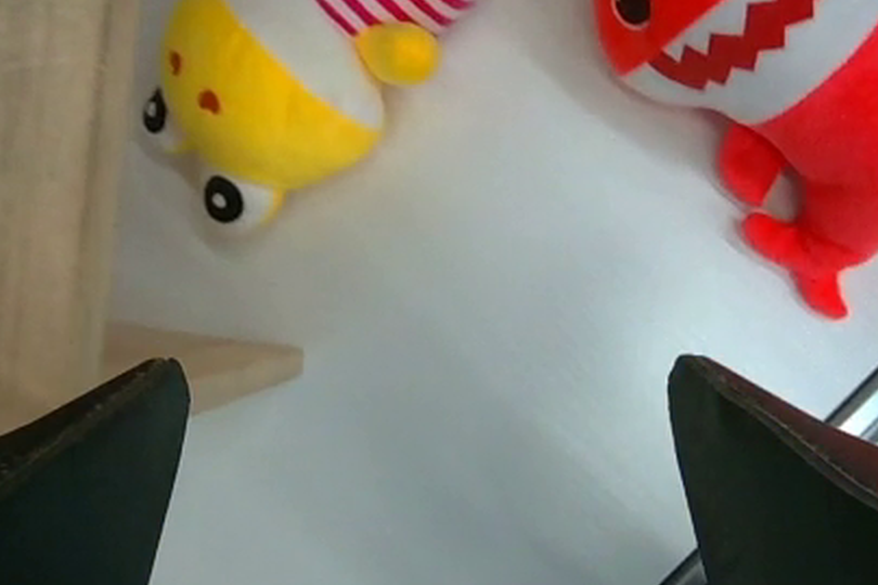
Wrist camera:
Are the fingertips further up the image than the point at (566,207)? No.
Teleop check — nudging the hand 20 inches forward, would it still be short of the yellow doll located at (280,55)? no
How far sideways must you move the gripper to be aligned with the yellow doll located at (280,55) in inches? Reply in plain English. To line the gripper up with the yellow doll located at (280,55), it needs to move 2.5 inches to the left.
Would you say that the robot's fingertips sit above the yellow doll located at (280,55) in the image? No.
